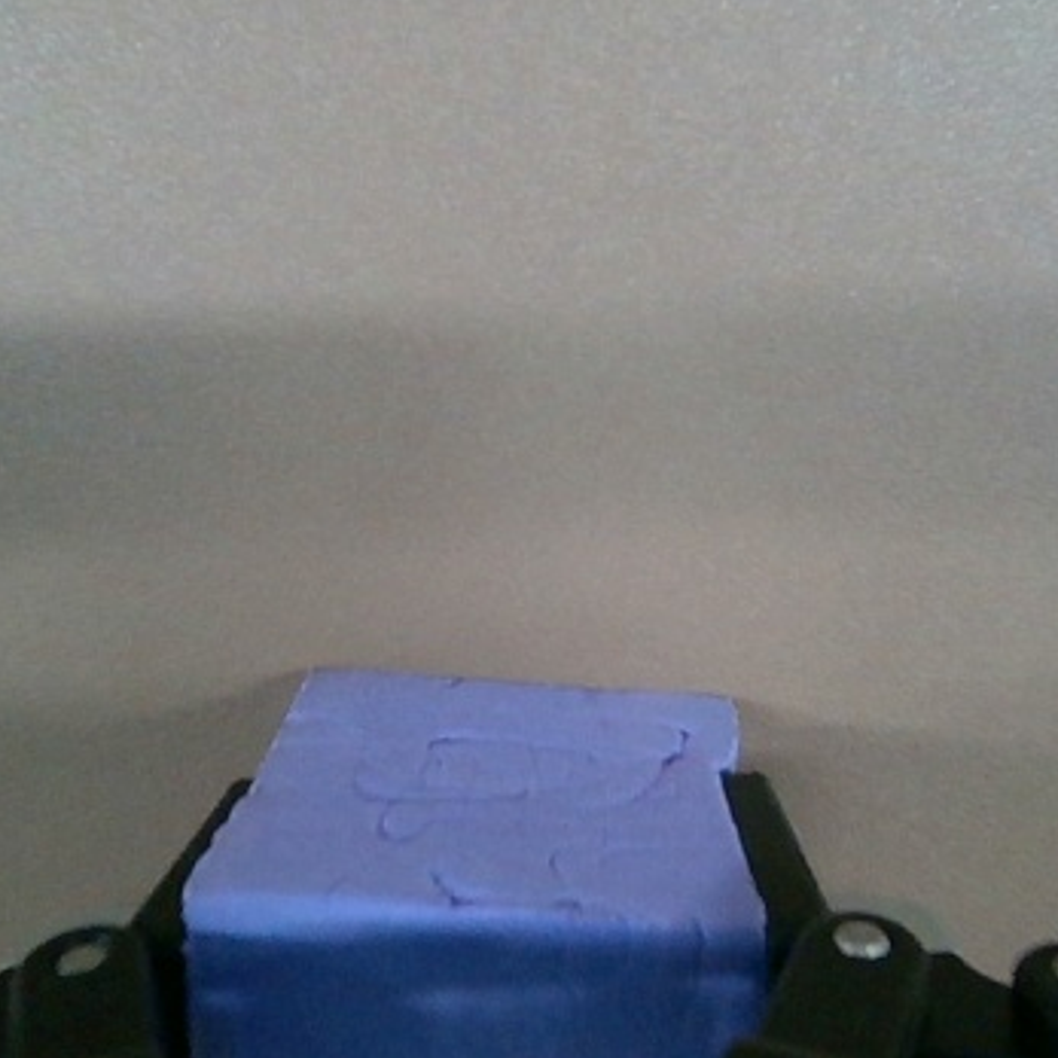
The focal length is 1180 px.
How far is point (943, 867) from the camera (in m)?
0.172
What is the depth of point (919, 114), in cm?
15.5
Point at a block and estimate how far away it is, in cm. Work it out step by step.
Pixel: (474, 900)
Endpoints: (184, 893), (754, 893)
Span in the image = 754 - 184 = 570 px
Real span ≈ 5.6 cm
Depth = focal length * real span / span in the image = 1180 * 5.6 / 570 = 11.6 cm
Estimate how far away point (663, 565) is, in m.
0.164
